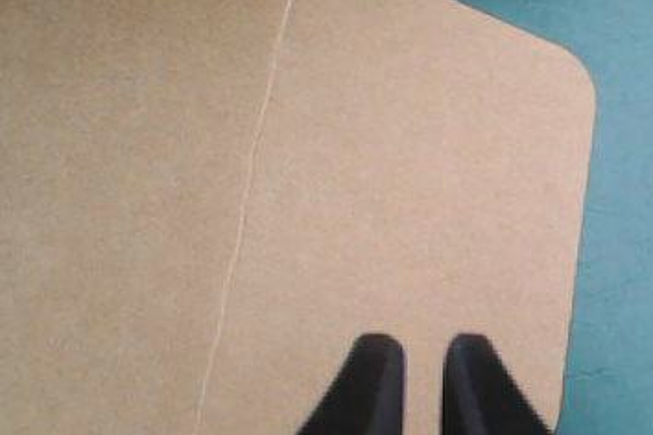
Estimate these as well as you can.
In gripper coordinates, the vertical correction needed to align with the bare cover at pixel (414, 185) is 0.03 meters down.
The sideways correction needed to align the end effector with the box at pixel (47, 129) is 0.11 meters left.
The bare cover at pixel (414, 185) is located 0.15 meters from the end effector's fingertips.
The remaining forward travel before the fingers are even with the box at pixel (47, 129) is 0.17 meters.
